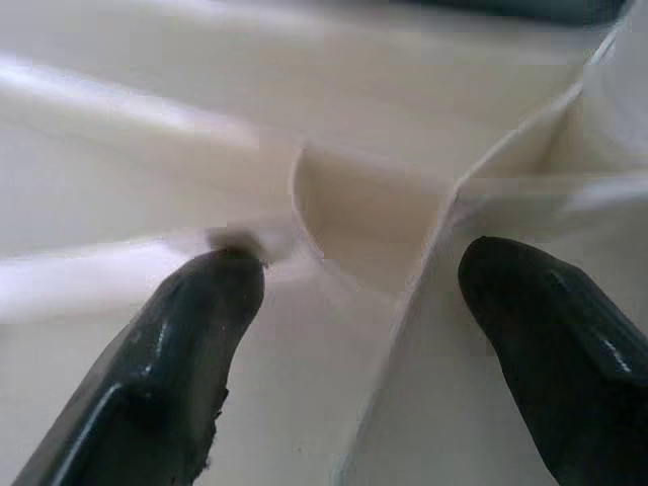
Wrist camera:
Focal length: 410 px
Point column 269, row 265 lies at roughly 103 millimetres from the camera.
The segment joining point column 541, row 261 and point column 513, row 353 has a length of 19 millimetres.
The estimated depth of point column 541, row 261 from the camera is 76 millimetres.
Looking through the camera, point column 206, row 428 is about 71 millimetres away.
